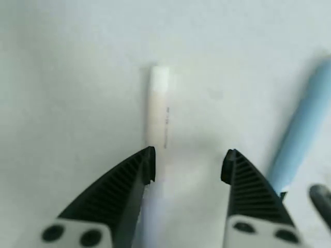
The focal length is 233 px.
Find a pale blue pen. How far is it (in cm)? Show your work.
Position in the image: (300, 132)
Endpoints: (291, 119), (317, 131)
Size in the image = sqrt((317 - 291)^2 + (131 - 119)^2) = 29 px
Real size ≈ 1.7 cm
Depth = focal length * real size / size in the image = 233 * 1.7 / 29 = 13.7 cm
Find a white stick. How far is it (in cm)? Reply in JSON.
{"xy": [158, 110], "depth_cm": 15.2}
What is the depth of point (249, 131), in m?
0.15
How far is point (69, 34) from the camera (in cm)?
15.0
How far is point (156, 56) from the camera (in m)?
0.14
